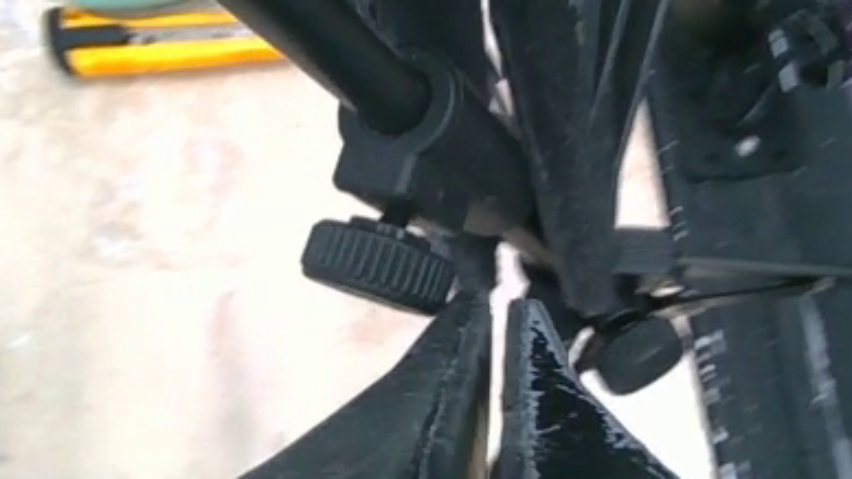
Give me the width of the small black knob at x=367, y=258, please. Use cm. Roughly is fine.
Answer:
1
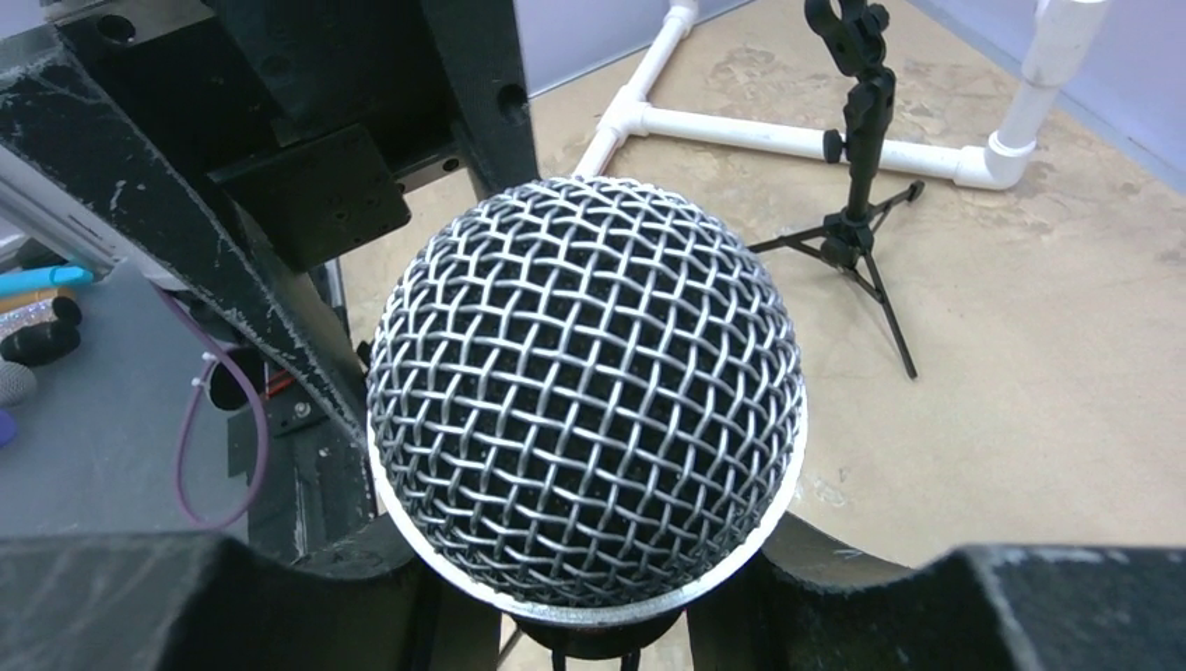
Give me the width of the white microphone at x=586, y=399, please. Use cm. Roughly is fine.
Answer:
6
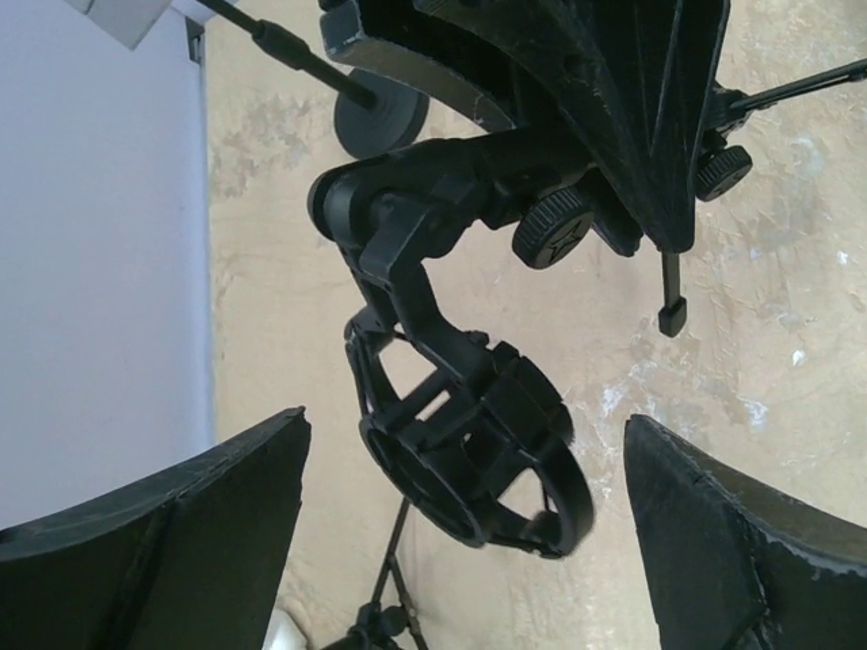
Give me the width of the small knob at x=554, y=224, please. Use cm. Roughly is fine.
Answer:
2
